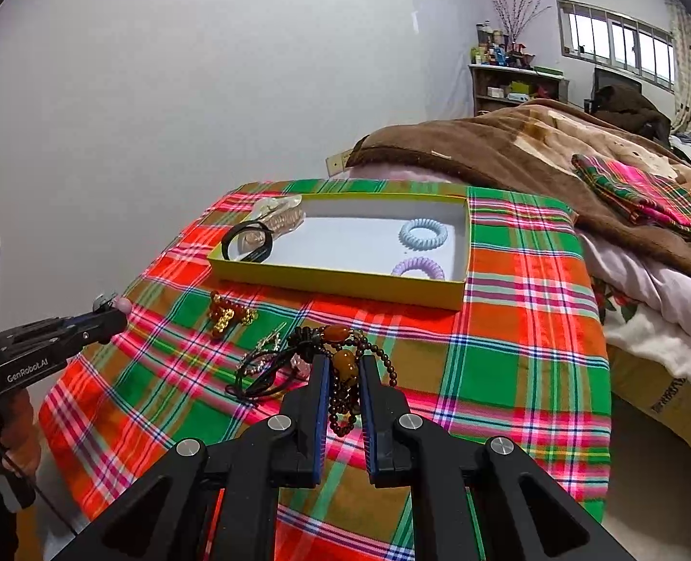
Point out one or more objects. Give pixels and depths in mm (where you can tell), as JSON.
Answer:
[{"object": "lilac coil hair tie", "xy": [417, 264]}, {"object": "black band", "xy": [246, 241]}, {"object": "black cord hair tie", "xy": [266, 380]}, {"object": "yellow tray", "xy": [338, 282], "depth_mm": 266}, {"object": "pale blue coil hair tie", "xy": [422, 234]}, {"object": "plaid cloth", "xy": [527, 352], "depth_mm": 195}]

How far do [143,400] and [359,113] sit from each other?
1.40m

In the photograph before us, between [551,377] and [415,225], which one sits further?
[415,225]

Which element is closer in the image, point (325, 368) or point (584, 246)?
point (325, 368)

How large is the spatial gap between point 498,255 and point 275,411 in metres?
0.26

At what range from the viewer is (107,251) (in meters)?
0.75

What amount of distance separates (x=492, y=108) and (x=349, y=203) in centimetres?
220.9

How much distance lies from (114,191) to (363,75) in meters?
1.17

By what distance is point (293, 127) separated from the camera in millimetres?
1074

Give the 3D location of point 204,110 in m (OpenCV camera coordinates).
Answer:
(-0.473, -0.581, 0.805)

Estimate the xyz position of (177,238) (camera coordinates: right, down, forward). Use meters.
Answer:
(-0.291, -0.076, 0.453)

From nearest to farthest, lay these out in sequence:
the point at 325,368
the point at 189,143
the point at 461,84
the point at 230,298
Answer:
the point at 325,368 < the point at 230,298 < the point at 189,143 < the point at 461,84

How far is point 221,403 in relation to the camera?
0.21 meters

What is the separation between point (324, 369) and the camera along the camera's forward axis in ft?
0.33

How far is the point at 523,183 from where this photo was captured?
47.6 cm

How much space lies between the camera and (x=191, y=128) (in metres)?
0.81

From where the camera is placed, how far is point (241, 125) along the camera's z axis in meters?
0.92

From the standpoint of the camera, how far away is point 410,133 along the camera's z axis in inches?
22.14
